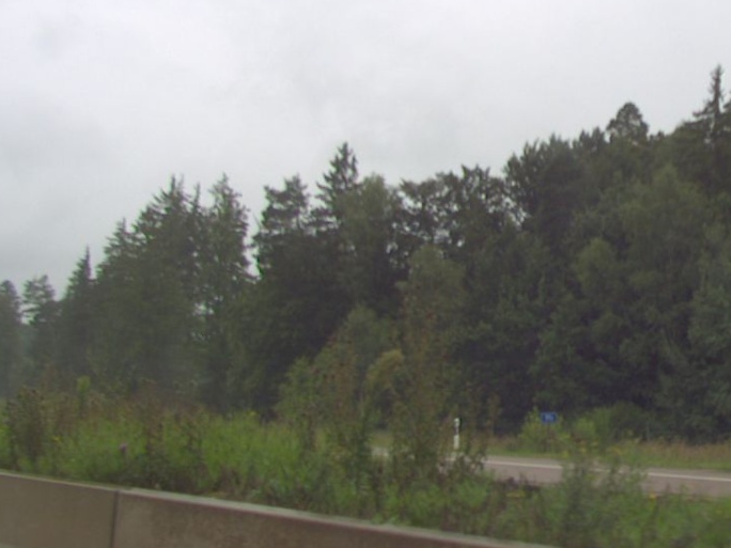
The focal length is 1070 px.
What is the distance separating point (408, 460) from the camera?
666 centimetres

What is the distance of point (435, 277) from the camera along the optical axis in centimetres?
6771

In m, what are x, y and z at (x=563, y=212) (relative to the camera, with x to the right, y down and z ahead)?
(12.96, -3.98, 68.77)

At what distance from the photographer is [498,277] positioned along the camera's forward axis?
66.8 metres

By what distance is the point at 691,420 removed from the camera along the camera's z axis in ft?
166

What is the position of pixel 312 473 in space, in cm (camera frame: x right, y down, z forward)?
(-33, 129, 718)

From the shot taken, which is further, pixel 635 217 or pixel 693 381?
pixel 635 217

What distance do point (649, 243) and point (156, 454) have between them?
51559 mm

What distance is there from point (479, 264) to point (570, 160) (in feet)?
31.9

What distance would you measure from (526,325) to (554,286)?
4409mm

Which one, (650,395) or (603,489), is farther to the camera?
(650,395)

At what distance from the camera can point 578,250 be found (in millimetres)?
62050

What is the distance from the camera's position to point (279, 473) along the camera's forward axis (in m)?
7.42

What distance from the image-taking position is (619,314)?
186ft

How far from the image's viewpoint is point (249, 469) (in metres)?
7.38

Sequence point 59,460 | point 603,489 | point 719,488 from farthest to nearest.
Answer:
point 59,460, point 603,489, point 719,488

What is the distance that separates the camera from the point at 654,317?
53.4 m

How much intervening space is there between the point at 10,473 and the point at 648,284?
49094 millimetres

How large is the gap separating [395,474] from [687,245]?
5045 centimetres

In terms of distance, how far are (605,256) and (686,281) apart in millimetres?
5299

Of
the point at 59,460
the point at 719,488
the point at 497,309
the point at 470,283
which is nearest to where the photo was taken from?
the point at 719,488

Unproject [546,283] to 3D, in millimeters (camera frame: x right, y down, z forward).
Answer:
(11017, 483, 63769)

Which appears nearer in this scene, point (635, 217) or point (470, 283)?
point (635, 217)
